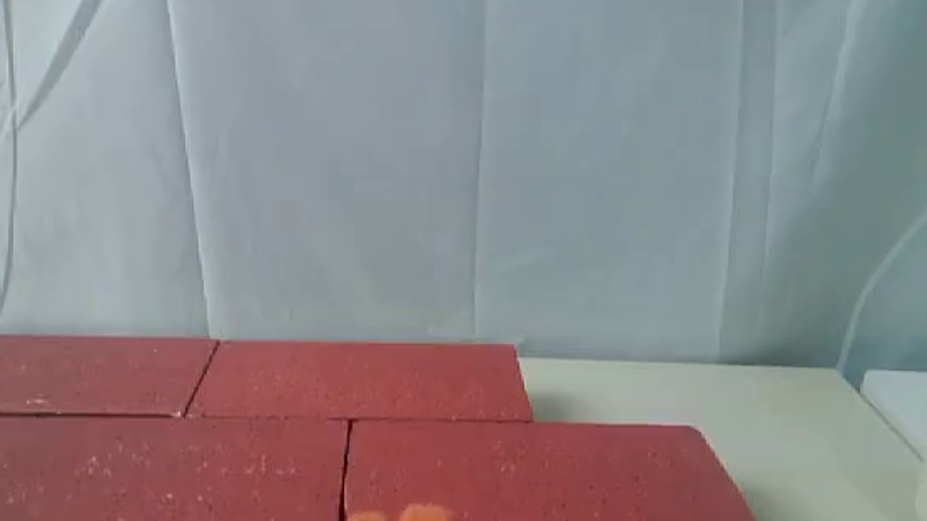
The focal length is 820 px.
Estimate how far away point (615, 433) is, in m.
0.549
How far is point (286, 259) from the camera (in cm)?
73.7
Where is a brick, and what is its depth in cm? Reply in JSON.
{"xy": [276, 379], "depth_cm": 60.4}
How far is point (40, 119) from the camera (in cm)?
69.0
